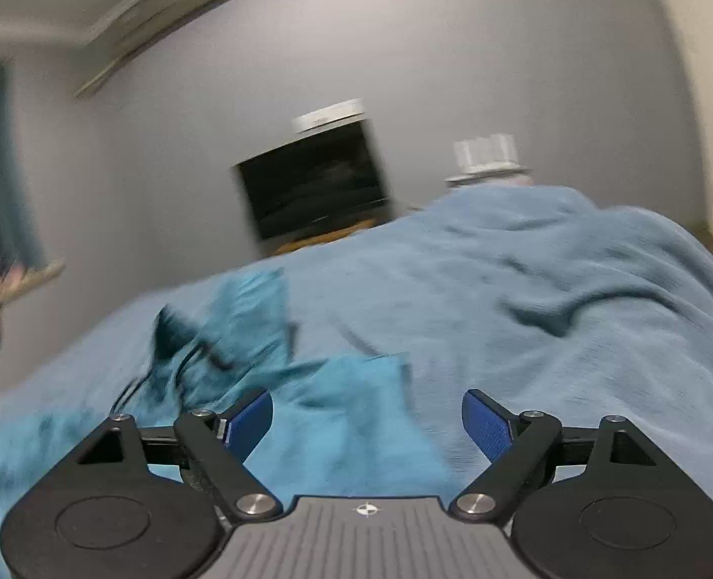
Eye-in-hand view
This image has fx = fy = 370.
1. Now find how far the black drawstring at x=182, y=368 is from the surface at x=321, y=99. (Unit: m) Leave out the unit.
1.98
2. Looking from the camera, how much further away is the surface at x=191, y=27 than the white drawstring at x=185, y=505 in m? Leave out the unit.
Not found.
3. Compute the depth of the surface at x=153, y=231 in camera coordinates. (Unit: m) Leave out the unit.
2.48
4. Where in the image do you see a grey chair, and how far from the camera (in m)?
Not in the image.
